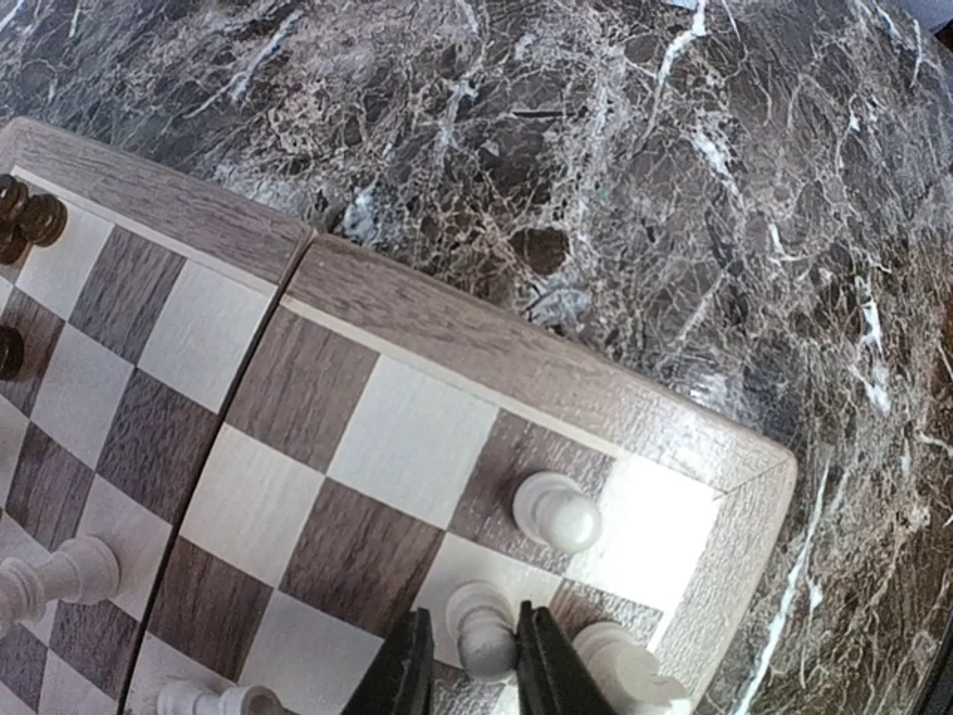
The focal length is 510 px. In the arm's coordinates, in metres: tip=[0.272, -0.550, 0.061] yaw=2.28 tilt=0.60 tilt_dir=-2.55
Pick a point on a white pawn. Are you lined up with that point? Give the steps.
White pawn: at (554, 513)
Spot straight below the gripper: (475, 631)
Gap right in the image ≈ 0.014 m
Gap up in the image ≈ 0.025 m
Image right, in the arm's axes = (cos(yaw), sin(yaw)) = (cos(2.28), sin(2.28)) = (-0.651, 0.759)
Image up, in the arm's axes = (-sin(yaw), cos(yaw)) = (-0.759, -0.651)
Move = gap right · image right + gap up · image up = 0.014 · (-0.651, 0.759) + 0.025 · (-0.759, -0.651) = (-0.028, -0.006) m
Goal = tip + move = (0.272, -0.550) + (-0.028, -0.006) = (0.244, -0.556) m
Length of the move = √((-0.028)² + (-0.006)²) = 0.029 m
Lined up (within 0.02 m)? 0.029 ≥ 0.02, so no
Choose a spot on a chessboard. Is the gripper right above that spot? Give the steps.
Chessboard: at (300, 431)
Spot straight below the gripper: (475, 631)
Gap right in the image ≈ -0.039 m
Gap up in the image ≈ 0.041 m
Image right, in the arm's axes = (cos(yaw), sin(yaw)) = (cos(2.28), sin(2.28)) = (-0.651, 0.759)
Image up, in the arm's axes = (-sin(yaw), cos(yaw)) = (-0.759, -0.651)
Move = gap right · image right + gap up · image up = -0.039 · (-0.651, 0.759) + 0.041 · (-0.759, -0.651) = (-0.006, -0.056) m
Goal = tip + move = (0.272, -0.550) + (-0.006, -0.056) = (0.266, -0.606) m
Length of the move = √((-0.006)² + (-0.056)²) = 0.056 m
Lined up (within 0.02 m)? 0.056 ≥ 0.02, so no
